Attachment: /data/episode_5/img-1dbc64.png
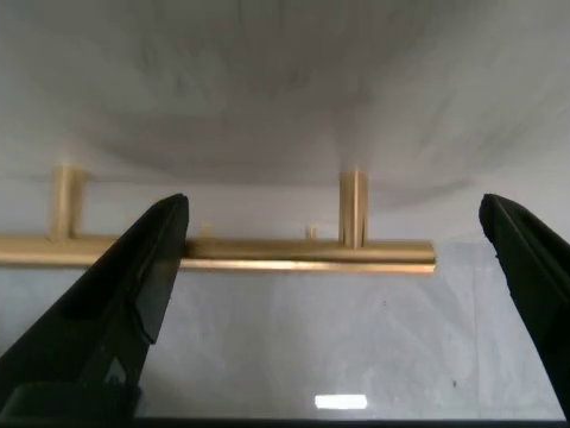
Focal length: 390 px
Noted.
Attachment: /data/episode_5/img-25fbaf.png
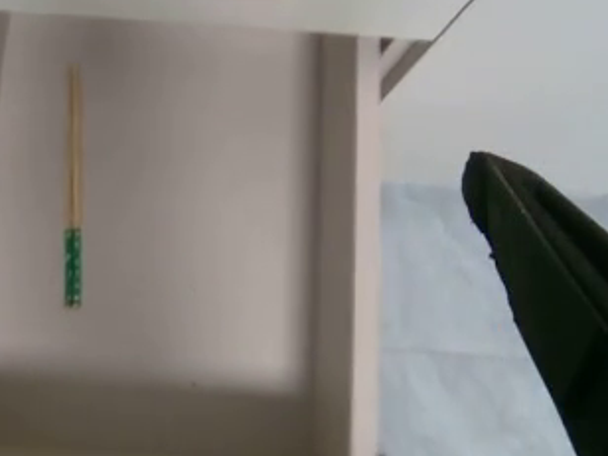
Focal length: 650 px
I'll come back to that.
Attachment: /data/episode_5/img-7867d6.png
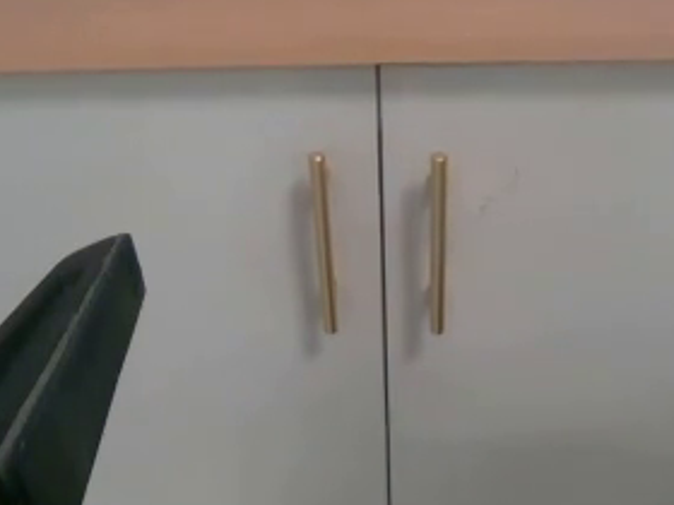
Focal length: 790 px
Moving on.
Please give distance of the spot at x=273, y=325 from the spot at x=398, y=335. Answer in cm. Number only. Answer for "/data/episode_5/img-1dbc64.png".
17.5
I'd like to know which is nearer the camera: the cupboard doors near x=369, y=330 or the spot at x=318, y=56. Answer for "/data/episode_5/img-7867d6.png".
spot at x=318, y=56
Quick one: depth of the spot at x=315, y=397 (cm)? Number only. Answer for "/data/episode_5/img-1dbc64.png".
53.3
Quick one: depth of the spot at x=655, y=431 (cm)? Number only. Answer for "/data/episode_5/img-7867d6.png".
63.7
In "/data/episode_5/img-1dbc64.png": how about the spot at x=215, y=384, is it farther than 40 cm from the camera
yes
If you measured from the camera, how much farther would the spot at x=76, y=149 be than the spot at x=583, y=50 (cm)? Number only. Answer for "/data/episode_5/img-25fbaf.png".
11.0
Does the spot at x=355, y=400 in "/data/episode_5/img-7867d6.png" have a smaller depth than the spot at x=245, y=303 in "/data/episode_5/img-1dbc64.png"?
no
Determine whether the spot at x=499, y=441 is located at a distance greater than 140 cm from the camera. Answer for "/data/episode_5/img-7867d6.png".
no
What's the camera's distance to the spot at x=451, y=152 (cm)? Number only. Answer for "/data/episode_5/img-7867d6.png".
51.2
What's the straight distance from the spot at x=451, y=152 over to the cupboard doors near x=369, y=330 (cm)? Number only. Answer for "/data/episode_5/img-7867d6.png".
15.9
